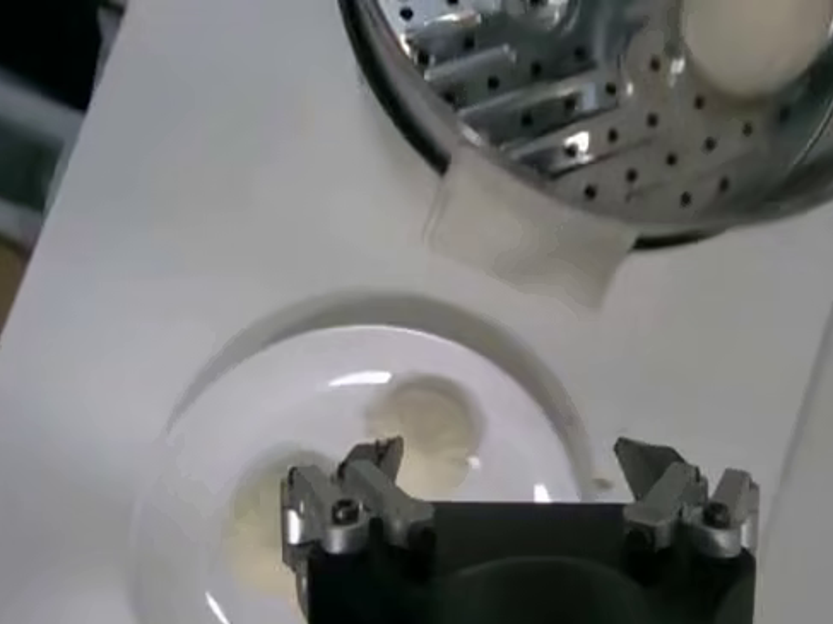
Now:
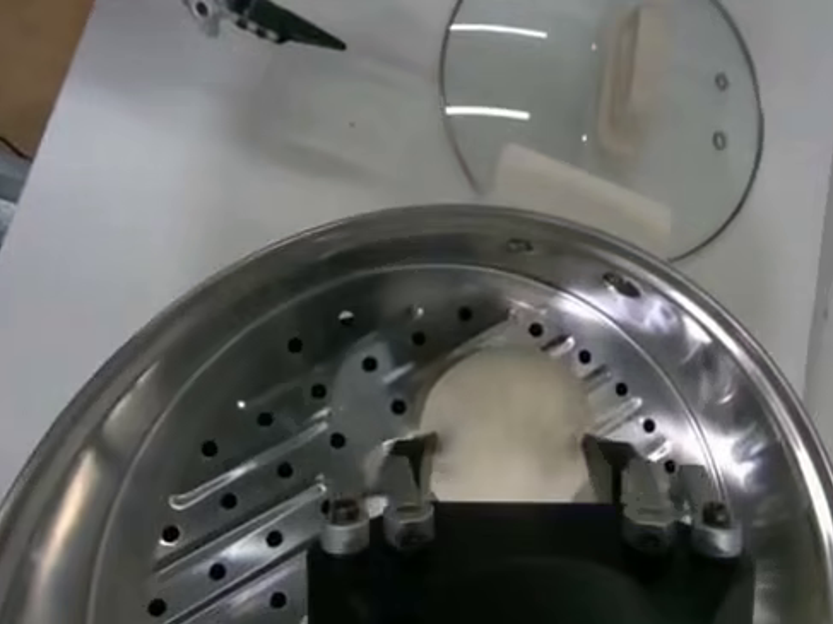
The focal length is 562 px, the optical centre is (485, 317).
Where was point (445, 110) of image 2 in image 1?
out of view
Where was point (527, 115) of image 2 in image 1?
out of view
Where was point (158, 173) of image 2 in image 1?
out of view
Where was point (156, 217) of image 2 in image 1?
out of view
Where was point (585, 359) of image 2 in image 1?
out of view
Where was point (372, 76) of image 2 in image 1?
out of view
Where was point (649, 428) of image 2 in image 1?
out of view
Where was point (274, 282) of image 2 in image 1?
out of view
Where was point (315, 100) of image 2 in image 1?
out of view
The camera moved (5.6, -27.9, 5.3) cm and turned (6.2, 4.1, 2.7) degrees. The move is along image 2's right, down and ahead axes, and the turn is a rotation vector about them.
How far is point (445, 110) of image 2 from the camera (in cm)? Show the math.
In image 1: out of view, so can't triangulate
Depth ≈ 43.1 cm
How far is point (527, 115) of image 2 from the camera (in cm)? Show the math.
In image 1: out of view, so can't triangulate
Depth ≈ 44.6 cm
